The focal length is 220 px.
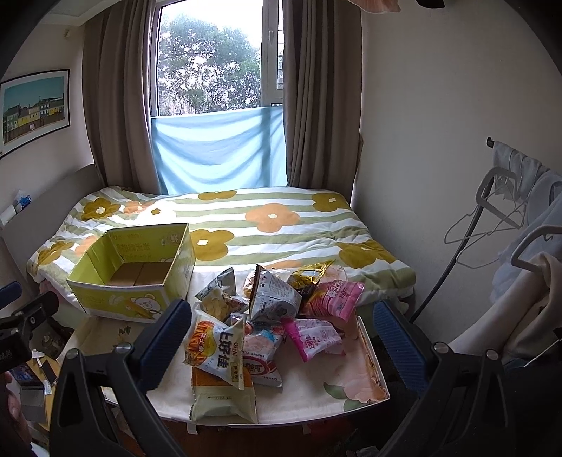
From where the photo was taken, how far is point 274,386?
0.306m

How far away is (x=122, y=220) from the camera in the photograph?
3.490 feet

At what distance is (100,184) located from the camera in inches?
48.29

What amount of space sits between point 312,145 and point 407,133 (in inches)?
29.55

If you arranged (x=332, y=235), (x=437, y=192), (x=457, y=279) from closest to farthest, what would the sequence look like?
(x=457, y=279) < (x=437, y=192) < (x=332, y=235)

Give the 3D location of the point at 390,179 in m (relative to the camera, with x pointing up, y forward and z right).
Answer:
(0.328, 1.045, 0.596)

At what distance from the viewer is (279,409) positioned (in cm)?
27.2

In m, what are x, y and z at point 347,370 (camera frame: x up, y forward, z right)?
(-0.240, 0.329, 0.121)

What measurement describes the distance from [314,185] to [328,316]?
1282 millimetres

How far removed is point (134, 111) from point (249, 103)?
2.981 ft

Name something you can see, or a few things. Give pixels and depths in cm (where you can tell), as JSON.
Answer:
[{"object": "curtained window", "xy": [211, 70]}, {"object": "pale flat pack", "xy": [223, 397], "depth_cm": 24.7}, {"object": "small cloth-covered table", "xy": [316, 387], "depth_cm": 30.6}, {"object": "empty yellow-green cardboard box", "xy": [137, 271], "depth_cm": 54.8}, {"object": "orange-and-white chip bag", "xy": [216, 348], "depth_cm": 27.2}, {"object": "flowered striped quilt", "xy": [253, 229], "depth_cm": 103.9}]

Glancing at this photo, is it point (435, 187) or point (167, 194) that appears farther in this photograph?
point (167, 194)

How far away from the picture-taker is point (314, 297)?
418mm

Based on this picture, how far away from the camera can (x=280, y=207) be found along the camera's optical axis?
1211mm

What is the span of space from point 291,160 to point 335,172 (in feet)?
1.114

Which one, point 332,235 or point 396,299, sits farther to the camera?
point 332,235

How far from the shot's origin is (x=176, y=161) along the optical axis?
1.468m

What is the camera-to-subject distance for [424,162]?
742 millimetres
